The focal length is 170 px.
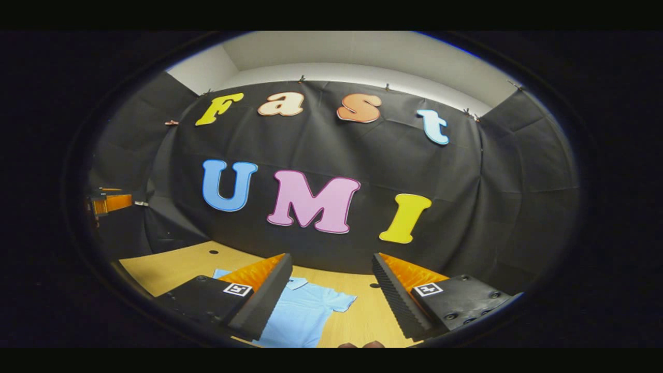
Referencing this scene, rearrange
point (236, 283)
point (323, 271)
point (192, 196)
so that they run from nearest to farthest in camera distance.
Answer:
point (236, 283) < point (192, 196) < point (323, 271)

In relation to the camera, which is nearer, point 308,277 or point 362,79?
point 308,277

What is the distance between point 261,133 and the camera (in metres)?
0.74

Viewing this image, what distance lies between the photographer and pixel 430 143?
677 millimetres

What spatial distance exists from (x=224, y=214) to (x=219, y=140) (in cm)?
42.9

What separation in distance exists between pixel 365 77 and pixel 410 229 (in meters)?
1.41

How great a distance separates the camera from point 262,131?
0.73m

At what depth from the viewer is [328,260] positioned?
0.80 metres

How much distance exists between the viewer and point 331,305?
1.786ft

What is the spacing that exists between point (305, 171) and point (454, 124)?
2.891 ft

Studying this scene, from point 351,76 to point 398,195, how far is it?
117.9 cm

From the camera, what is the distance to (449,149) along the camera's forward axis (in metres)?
0.67

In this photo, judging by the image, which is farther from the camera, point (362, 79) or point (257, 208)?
point (362, 79)

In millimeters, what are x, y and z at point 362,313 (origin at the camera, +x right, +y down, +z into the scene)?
(129, 587, 507)

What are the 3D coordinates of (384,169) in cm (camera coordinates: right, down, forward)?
(22.8, -10.4, 69.5)

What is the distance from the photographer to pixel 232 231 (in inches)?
28.59

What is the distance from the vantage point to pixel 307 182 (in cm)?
74.3

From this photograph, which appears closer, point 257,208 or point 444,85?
point 257,208

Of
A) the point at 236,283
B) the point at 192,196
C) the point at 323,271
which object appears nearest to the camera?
the point at 236,283

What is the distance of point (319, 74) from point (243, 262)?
5.022ft

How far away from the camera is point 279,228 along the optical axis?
30.39 inches

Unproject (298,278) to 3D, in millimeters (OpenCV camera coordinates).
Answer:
(-178, 529, 744)

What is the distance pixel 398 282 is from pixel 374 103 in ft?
2.86
